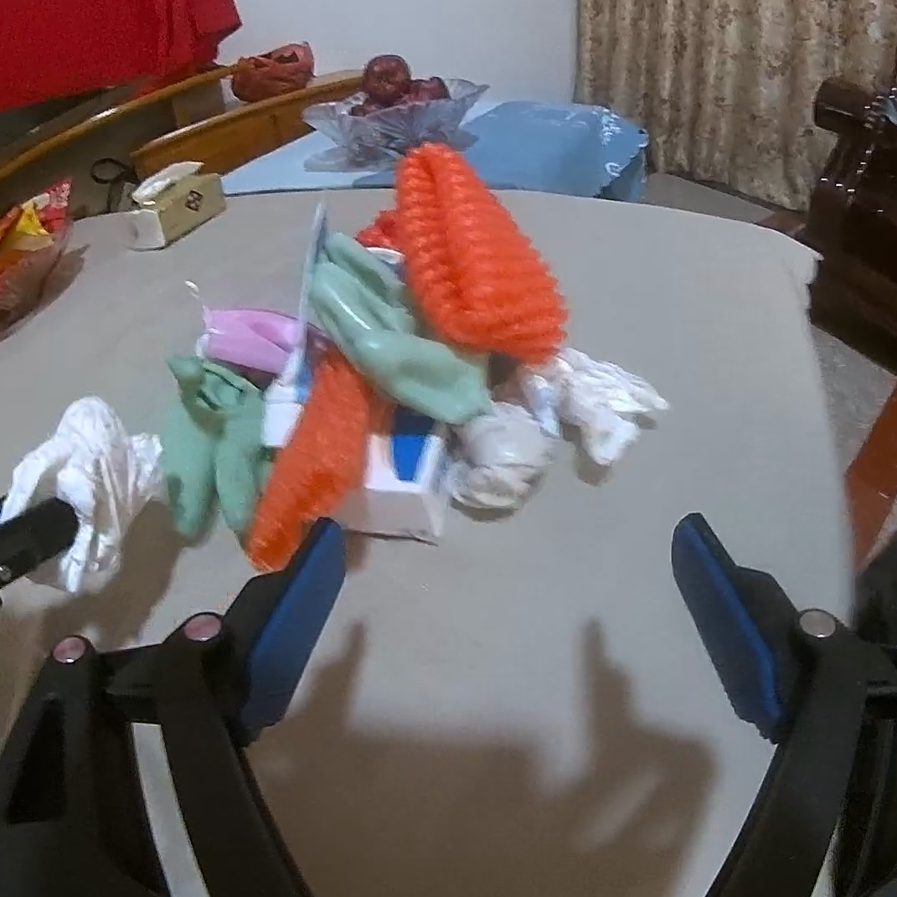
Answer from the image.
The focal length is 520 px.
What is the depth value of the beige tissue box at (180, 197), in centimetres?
Around 50.7 cm.
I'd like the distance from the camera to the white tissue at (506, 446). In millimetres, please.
Around 202 mm.
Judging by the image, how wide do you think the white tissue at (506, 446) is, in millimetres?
Around 36 mm.
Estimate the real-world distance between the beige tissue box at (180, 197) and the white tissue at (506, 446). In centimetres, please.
Around 56.5 cm.
